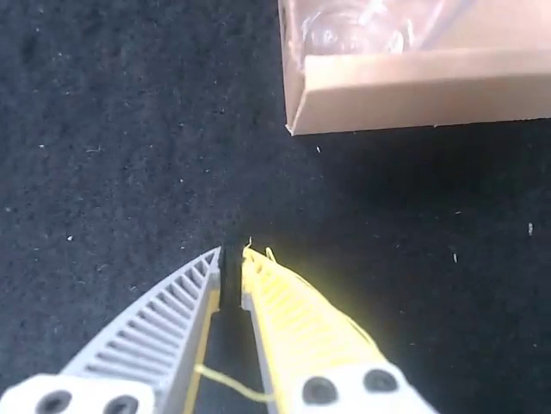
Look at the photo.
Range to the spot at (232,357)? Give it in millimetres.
133 millimetres
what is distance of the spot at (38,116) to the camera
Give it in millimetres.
151 millimetres
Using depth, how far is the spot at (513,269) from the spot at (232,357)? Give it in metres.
0.107 metres
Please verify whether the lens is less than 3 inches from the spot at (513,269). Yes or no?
no
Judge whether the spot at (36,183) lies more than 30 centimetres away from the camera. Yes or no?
no
